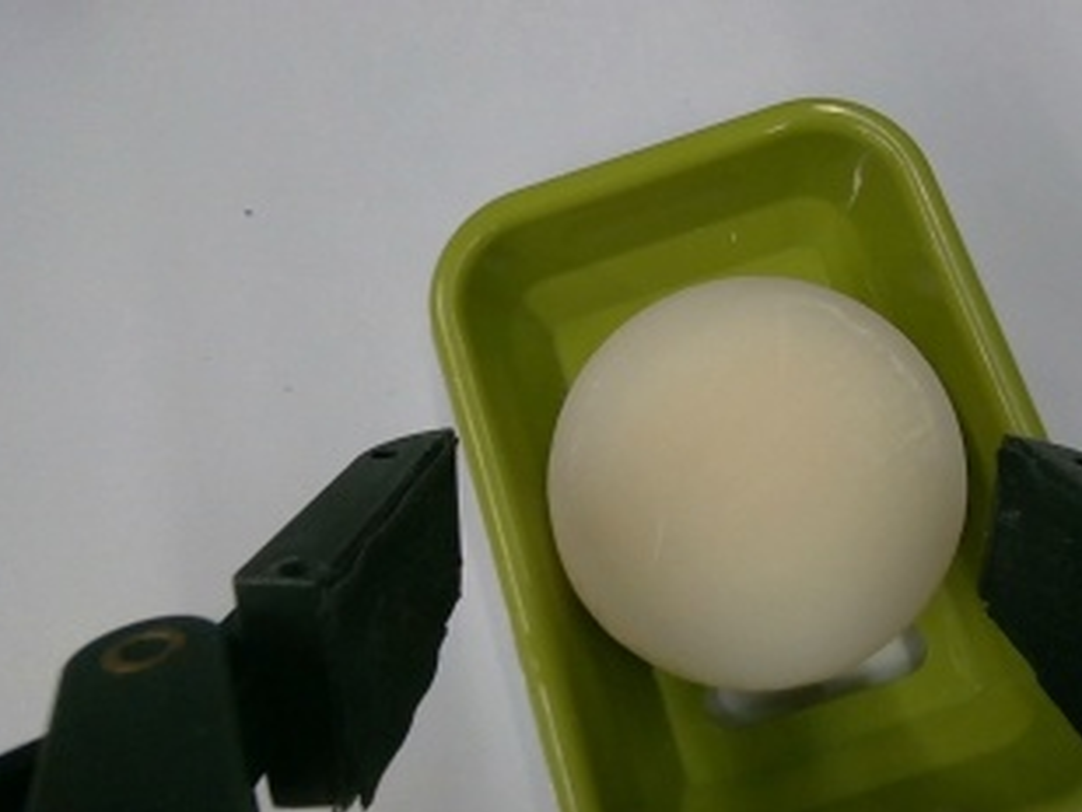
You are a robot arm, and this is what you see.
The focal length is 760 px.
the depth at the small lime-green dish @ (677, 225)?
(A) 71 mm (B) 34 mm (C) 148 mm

C

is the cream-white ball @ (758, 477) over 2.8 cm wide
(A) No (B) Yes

B

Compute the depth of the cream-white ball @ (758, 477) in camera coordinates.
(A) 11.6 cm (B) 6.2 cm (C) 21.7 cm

A

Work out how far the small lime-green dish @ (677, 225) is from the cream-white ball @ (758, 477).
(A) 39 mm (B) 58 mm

B

